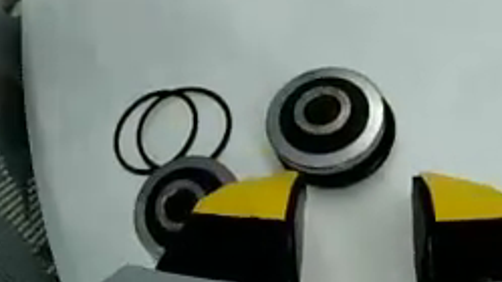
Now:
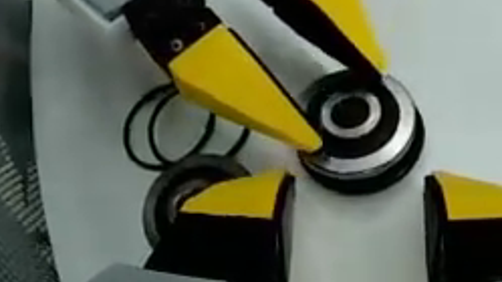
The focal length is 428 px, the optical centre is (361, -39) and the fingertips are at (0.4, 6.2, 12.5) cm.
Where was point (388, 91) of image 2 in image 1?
[357, 87]
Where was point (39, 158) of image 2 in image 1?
[35, 168]
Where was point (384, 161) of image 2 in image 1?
[354, 156]
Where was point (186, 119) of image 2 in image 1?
[172, 124]
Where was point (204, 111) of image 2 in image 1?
[189, 115]
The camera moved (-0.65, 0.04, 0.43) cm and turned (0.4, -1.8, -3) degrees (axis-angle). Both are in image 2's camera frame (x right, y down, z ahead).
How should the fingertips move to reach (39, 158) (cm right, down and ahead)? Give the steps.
Match in image 1: (35, 168)
Lens distortion: too large to triangulate
Depth ≈ 14.2 cm
Right of the camera ≈ -15.1 cm
Down from the camera ≈ 9.2 cm
Offset = (right, down, depth) − fingertips = (-15.1, 9.2, 14.2) − (0.4, 6.2, 12.5) = (-15.5, 3.0, 1.7) cm
Would the fingertips close on that exact spot? no
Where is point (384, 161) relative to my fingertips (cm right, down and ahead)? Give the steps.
Match in image 1: (354, 156)
Lens distortion: too large to triangulate
Depth ≈ 11.9 cm
Right of the camera ≈ 0.7 cm
Down from the camera ≈ 6.0 cm
Offset = (right, down, depth) − fingertips = (0.7, 6.0, 11.9) − (0.4, 6.2, 12.5) = (0.3, -0.2, -0.6) cm
Would the fingertips close on that exact spot? yes
